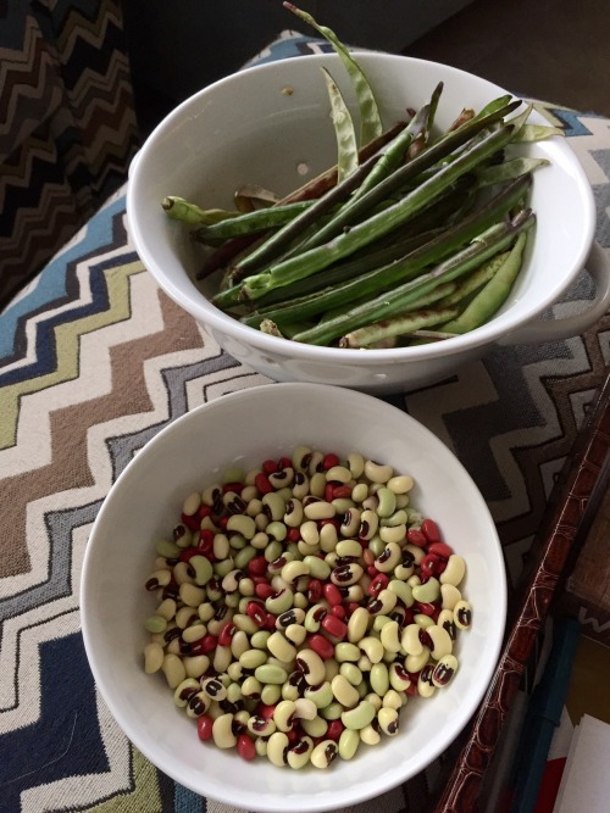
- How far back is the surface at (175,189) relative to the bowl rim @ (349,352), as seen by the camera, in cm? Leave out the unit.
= 8.8
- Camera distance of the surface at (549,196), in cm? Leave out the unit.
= 57.3
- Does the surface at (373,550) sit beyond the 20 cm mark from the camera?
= yep
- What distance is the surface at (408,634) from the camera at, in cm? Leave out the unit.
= 52.1
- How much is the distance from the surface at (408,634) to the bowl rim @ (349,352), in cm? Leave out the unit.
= 13.1
